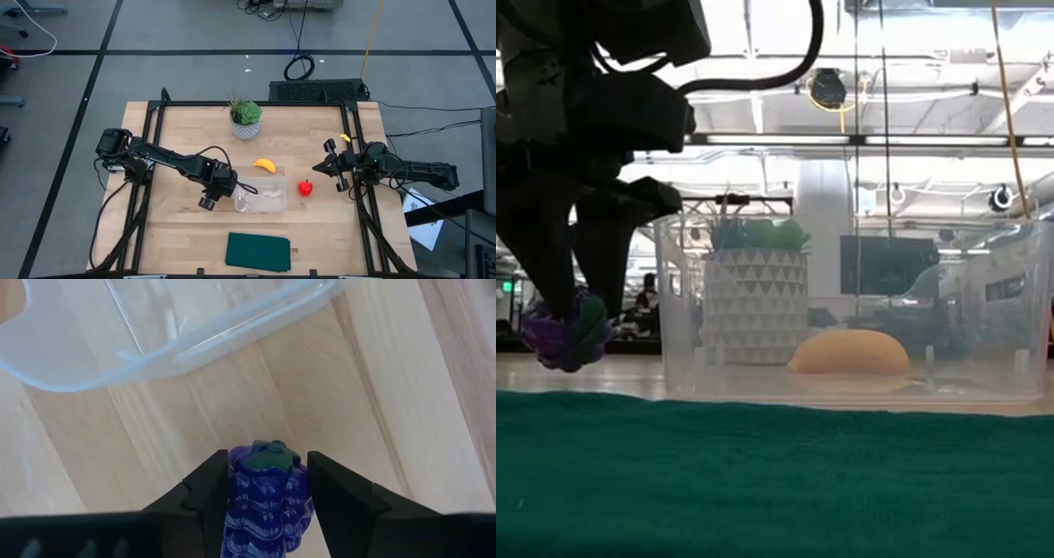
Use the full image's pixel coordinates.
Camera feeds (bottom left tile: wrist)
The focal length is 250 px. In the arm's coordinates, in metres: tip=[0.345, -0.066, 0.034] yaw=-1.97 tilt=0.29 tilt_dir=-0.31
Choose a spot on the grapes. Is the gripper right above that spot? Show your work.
Grapes: pixel (267, 499)
Where the gripper would land: (273, 464)
Gap right in the image ≈ -0.003 m
Gap up in the image ≈ -0.010 m
Image right, in the arm's axes = (cos(yaw), sin(yaw)) = (cos(-1.97), sin(-1.97)) = (-0.389, -0.921)
Image up, in the arm's axes = (-sin(yaw), cos(yaw)) = (0.921, -0.389)
Move = gap right × image right + gap up × image up = -0.003 × (-0.389, -0.921) + (-0.010) × (0.921, -0.389) = (-0.008, 0.007) m
Goal = tip + move = (0.345, -0.066) + (-0.008, 0.007) = (0.337, -0.059) m
Length of the move = √((-0.008)² + 0.007²) = 0.011 m
Lined up (within 0.02 m)? 0.011 < 0.02, so yes
